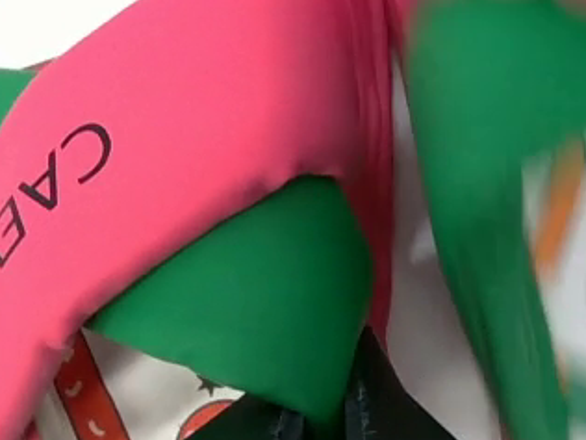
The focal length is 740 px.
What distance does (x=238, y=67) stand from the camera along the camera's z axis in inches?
4.39

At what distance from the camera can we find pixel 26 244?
0.120 m

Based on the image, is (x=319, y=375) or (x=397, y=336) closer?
(x=319, y=375)

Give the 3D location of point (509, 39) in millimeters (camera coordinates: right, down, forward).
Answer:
(35, -29, 118)

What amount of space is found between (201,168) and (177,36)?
0.021 m

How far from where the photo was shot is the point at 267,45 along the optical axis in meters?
0.112

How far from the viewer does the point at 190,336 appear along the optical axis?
109mm

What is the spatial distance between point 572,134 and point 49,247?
0.086m

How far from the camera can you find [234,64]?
112 millimetres

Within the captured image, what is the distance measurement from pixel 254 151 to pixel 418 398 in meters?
0.090

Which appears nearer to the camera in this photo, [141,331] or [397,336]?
[141,331]

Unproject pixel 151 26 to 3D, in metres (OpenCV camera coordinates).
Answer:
(-0.021, -0.029, 0.116)

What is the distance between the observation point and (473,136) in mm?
123

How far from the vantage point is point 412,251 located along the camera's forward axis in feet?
0.561

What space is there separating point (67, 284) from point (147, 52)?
0.124 feet

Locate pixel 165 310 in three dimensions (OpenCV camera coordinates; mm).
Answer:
(-19, 14, 111)

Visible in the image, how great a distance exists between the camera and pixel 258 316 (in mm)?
108

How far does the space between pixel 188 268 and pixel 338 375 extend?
2.8cm

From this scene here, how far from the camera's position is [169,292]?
0.112 m
